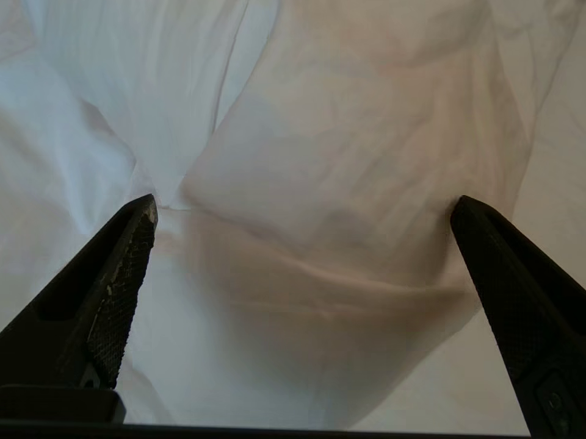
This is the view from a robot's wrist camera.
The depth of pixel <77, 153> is 22.9 cm.
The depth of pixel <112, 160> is 22.3 cm.
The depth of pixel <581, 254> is 32.3 cm.
